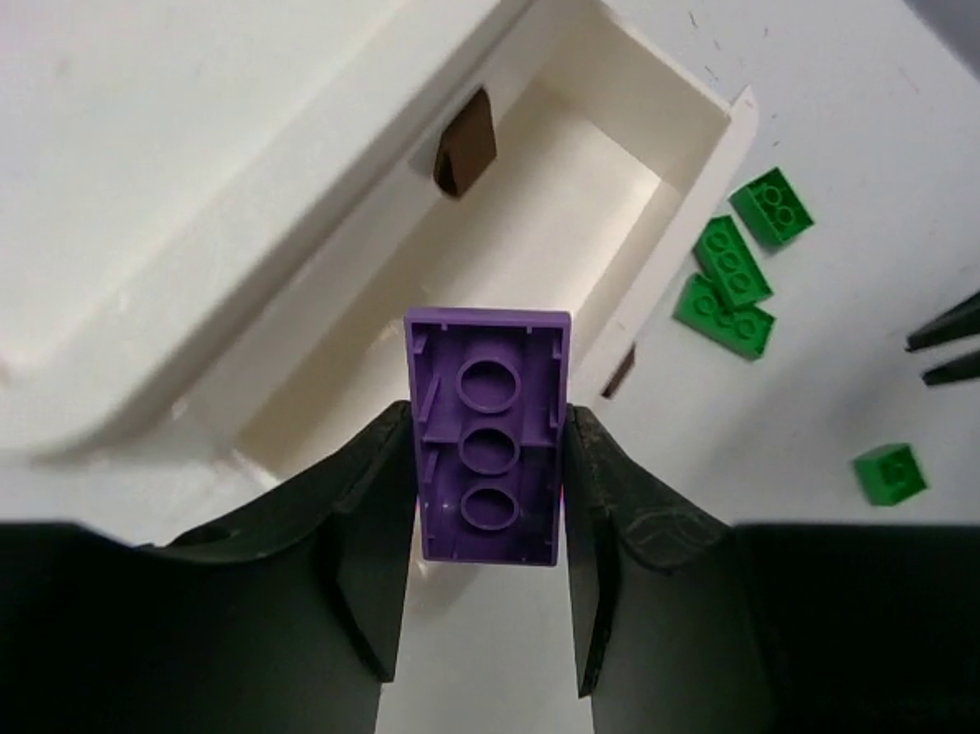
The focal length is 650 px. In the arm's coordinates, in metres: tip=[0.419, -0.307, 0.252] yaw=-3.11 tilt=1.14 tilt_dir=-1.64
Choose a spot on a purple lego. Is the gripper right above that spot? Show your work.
Purple lego: at (490, 436)
Spot straight below the gripper: (491, 419)
Error right in the picture ≈ -0.001 m
Error up in the picture ≈ -0.005 m
Picture right, in the arm's axes = (cos(yaw), sin(yaw)) = (cos(-3.11), sin(-3.11)) = (-1.000, -0.032)
Picture up, in the arm's axes = (-sin(yaw), cos(yaw)) = (0.032, -1.000)
Move = error right × picture right + error up × picture up = -0.001 × (-1.000, -0.032) + (-0.005) × (0.032, -1.000) = (0.001, 0.005) m
New position = tip + move = (0.419, -0.307) + (0.001, 0.005) = (0.420, -0.302) m
Distance to move = √(0.001² + 0.005²) = 0.005 m
Lined up (within 0.02 m)? 0.005 < 0.02, so yes
